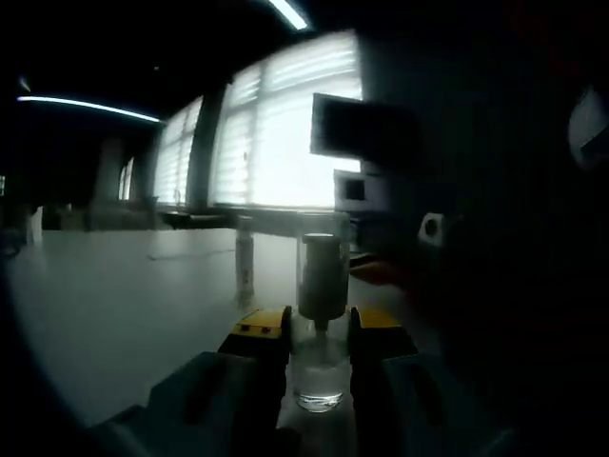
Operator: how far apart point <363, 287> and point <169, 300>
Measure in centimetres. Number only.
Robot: 33.3
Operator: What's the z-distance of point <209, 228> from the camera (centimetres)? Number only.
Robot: 176.2
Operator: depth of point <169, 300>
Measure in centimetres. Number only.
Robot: 22.1
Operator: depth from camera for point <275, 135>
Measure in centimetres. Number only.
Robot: 174.0
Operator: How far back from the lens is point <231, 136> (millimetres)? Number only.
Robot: 2055
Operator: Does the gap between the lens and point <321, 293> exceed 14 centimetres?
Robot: no
